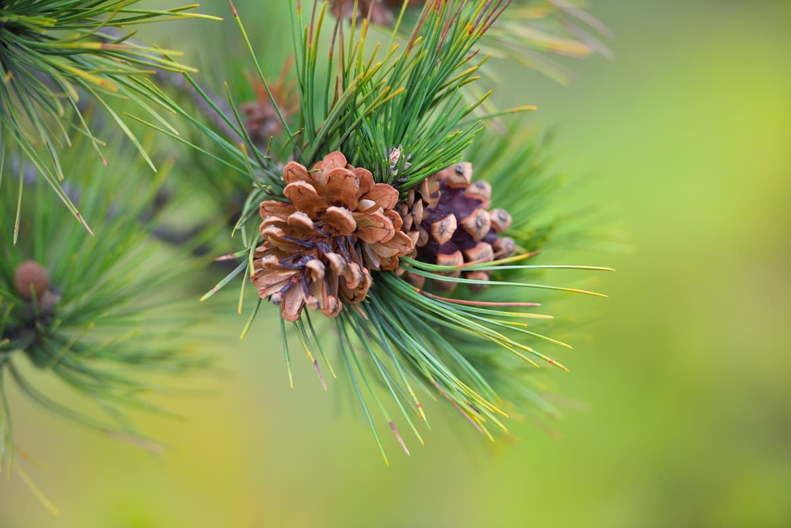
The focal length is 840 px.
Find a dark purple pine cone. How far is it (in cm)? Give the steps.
Pixel: (455, 223)
Endpoints: (432, 175), (482, 289)
Size in pixels = sqrt((482 - 432)^2 + (289 - 175)^2) = 124 px
Actual size ≈ 4.1 cm
Depth = focal length * actual size / size in pixels = 840 * 4.1 / 124 = 27.8 cm
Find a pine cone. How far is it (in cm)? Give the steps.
Pixel: (327, 237)
Endpoints: (275, 304), (372, 175)
Size in pixels = sqrt((372 - 275)^2 + (304 - 175)^2) = 161 px
Actual size ≈ 4.7 cm
Depth = focal length * actual size / size in pixels = 840 * 4.7 / 161 = 24.5 cm
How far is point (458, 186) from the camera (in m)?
0.28
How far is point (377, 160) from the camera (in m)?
0.25
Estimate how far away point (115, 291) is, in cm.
33.6
